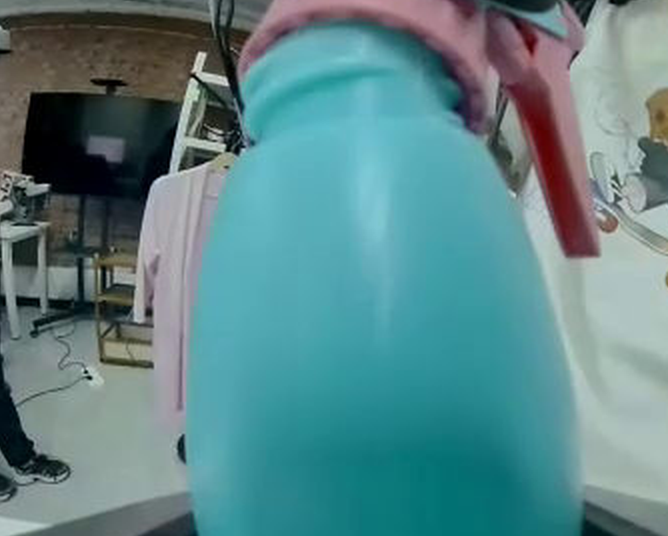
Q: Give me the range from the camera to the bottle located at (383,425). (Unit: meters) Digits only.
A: 0.044
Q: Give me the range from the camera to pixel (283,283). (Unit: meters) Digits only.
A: 0.056
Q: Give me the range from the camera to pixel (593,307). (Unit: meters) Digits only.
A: 0.143
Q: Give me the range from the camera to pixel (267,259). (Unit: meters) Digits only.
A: 0.058
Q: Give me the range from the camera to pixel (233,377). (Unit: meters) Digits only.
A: 0.055
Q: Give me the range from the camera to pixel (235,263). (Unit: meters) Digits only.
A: 0.062
